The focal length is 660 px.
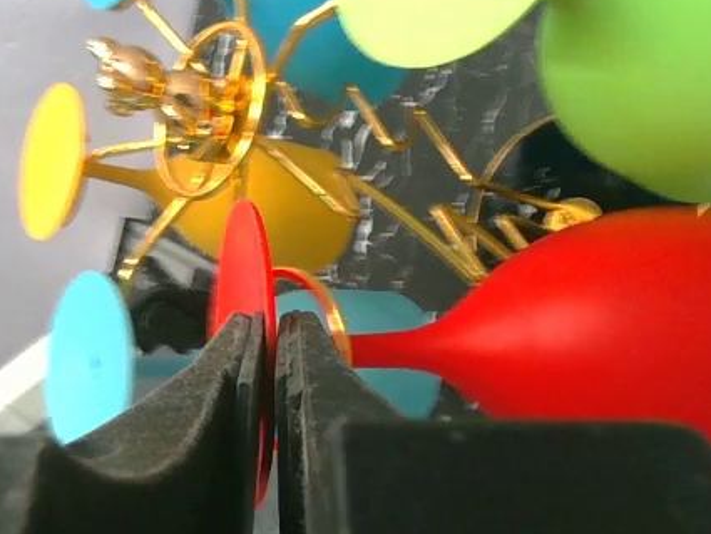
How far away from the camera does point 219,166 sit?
0.786 ft

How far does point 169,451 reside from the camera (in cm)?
6.9

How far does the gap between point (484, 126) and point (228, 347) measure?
1.398 ft

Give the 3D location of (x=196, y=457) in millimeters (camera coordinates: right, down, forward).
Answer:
(-16, 19, 66)

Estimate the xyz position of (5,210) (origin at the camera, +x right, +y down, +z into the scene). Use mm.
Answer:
(-443, -72, 798)

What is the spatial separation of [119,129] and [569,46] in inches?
30.55

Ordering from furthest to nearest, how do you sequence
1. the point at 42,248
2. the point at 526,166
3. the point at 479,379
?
the point at 42,248 > the point at 526,166 > the point at 479,379

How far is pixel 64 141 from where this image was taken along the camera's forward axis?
289 mm

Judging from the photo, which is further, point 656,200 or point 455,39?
point 656,200

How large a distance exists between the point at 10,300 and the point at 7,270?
4.2cm

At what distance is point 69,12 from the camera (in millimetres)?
779

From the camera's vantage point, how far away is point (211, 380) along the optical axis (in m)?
0.10

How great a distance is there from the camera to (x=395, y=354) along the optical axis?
0.561ft

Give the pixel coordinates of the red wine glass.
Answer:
(641, 327)

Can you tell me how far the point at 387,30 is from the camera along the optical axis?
0.16m

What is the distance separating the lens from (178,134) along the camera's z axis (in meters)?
0.23

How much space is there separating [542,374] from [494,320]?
0.02m

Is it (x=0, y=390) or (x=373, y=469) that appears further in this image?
(x=0, y=390)
